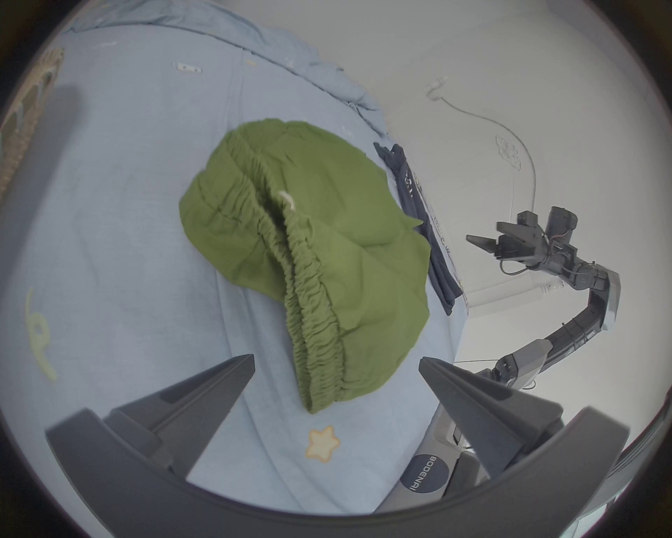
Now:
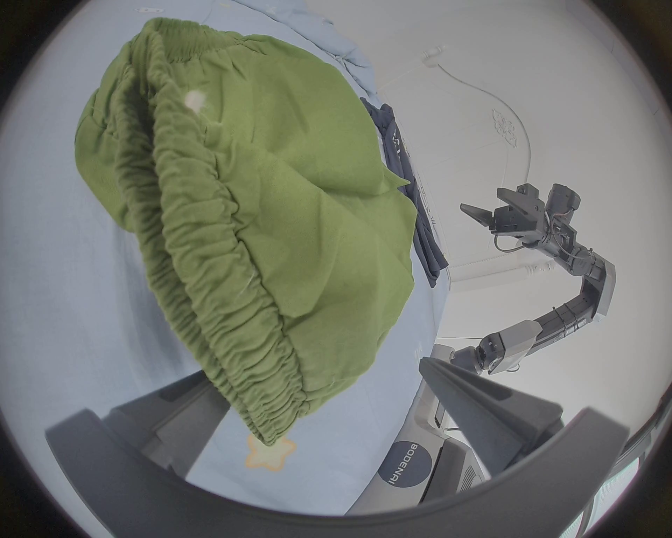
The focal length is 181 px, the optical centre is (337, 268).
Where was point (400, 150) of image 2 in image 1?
[412, 189]
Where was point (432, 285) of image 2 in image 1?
[448, 313]
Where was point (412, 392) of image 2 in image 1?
[431, 411]
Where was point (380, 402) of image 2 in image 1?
[402, 415]
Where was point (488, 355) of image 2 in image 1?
[503, 376]
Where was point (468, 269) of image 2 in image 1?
[485, 294]
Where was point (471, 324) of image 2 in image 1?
[489, 347]
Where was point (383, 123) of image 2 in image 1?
[396, 165]
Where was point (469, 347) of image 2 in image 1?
[486, 370]
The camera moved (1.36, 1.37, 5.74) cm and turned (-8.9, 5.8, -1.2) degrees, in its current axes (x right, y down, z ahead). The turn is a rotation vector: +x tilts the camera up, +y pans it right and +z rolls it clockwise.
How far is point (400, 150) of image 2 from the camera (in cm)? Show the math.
Match in image 1: (412, 189)
Lens distortion: too large to triangulate
Estimated depth ≈ 50.7 cm
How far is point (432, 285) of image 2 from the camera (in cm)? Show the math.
Match in image 1: (448, 313)
Lens distortion: too large to triangulate
Estimated depth ≈ 47.0 cm
